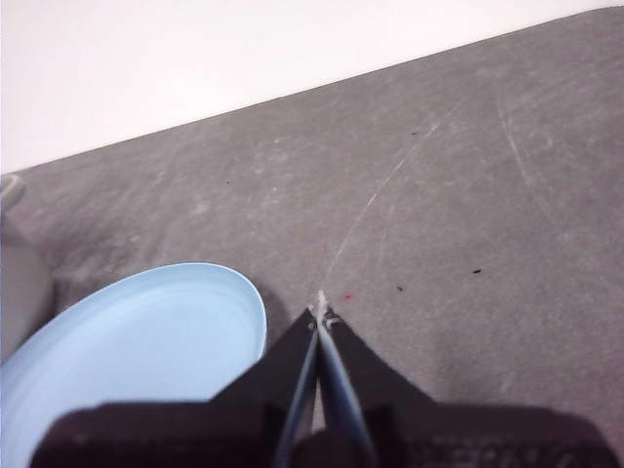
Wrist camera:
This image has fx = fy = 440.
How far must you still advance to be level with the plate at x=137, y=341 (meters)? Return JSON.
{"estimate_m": 0.159}
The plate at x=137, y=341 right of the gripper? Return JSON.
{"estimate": false}
